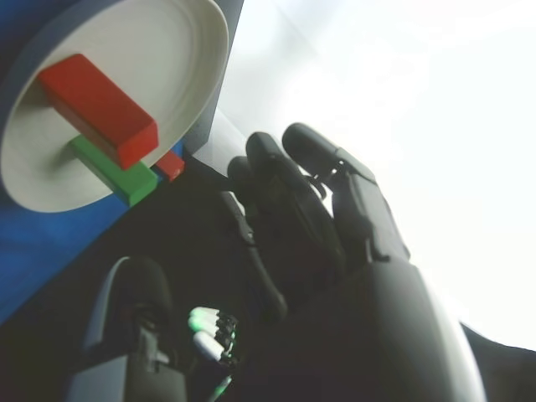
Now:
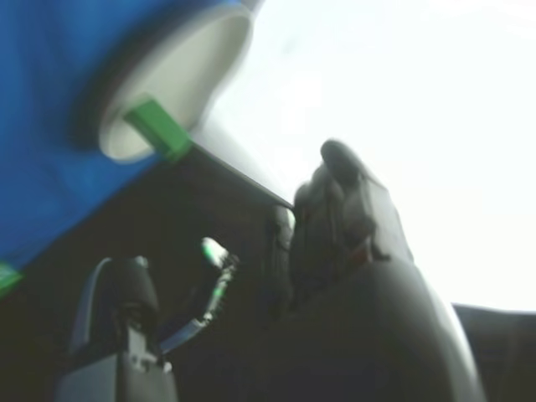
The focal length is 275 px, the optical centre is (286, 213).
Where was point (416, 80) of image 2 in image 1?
[475, 82]
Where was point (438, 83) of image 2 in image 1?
[507, 84]
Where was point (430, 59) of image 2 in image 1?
[495, 51]
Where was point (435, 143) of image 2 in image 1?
[502, 163]
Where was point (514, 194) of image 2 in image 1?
out of view
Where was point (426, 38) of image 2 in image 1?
[490, 23]
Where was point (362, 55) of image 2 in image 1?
[397, 53]
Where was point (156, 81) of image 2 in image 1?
hidden
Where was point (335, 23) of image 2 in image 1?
[358, 13]
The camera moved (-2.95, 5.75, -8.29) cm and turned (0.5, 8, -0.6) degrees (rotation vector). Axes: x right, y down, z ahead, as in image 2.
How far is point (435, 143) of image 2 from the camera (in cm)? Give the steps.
Same point in image 1: (502, 163)
Lens distortion: small
With the camera's turn undone = (502, 163) rotated by (-0.5, -8, 0.6) degrees = (446, 172)
Shift in y = 172 - 143 = 29 px
Pixels from centre = 172 - 213 = -41 px
Depth = (focal length * move down - pixels from centre * move ahead) / shift = (275 * 5.75 - (-41) * (-8.29)) / 29 = (1581.25 - 339.89) / 29 = 1241.36 / 29 = 42.8 cm
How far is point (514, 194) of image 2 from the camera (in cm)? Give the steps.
Same point in image 1: out of view, so can't triangulate
Depth by eye: about 44.6 cm
